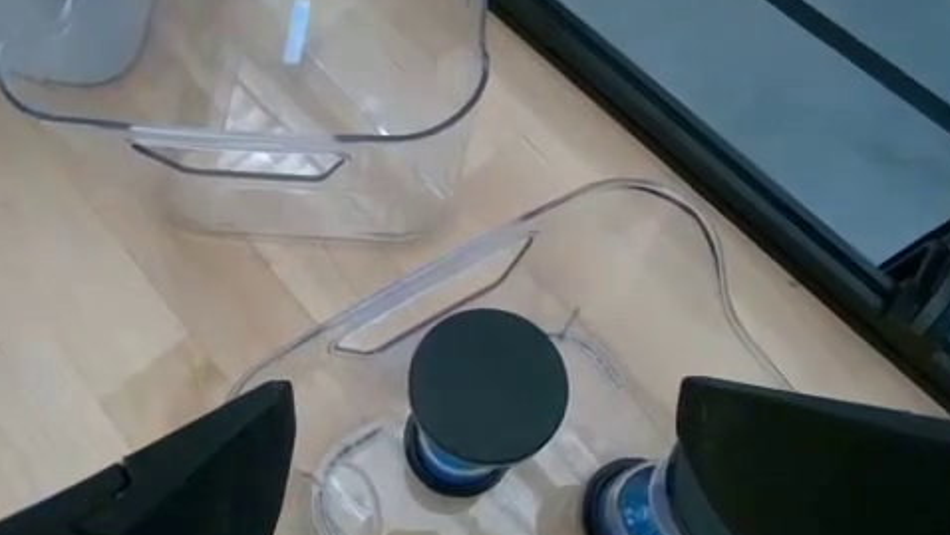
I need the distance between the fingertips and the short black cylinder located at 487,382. approx. 78 millimetres
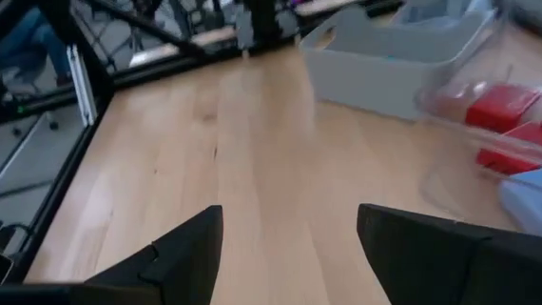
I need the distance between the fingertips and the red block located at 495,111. approx. 314 millimetres
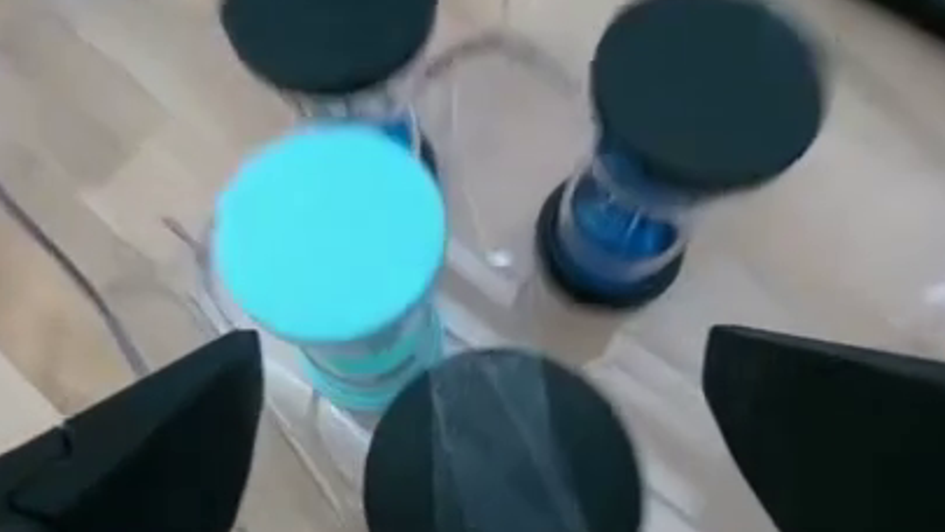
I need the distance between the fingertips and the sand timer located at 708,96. approx. 77 millimetres
